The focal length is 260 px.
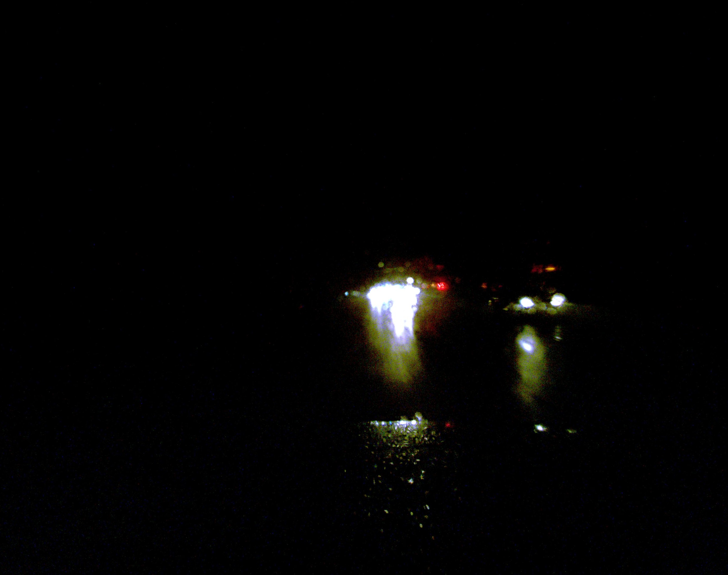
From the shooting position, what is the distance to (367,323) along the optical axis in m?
11.9

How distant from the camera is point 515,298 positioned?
1257 cm

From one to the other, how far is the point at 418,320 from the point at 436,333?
11.6 feet

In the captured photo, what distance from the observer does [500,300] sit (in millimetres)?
12772

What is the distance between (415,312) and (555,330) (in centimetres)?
847

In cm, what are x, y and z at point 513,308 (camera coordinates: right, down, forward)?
(722, 87, 1245)

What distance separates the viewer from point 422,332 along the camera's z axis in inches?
361

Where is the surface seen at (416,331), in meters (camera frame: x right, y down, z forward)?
(1.83, 1.49, 9.26)

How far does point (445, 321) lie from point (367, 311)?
298 inches

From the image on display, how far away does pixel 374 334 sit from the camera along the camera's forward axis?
9150 millimetres

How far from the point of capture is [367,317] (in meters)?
13.8

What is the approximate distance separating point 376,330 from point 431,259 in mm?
50025

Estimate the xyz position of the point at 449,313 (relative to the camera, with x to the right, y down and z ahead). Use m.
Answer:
(5.01, 1.40, 15.30)

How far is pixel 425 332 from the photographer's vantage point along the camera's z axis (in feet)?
30.0

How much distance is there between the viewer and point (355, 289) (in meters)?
78.2

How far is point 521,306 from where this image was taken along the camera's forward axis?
12.4 metres

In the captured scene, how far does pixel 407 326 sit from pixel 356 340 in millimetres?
2939
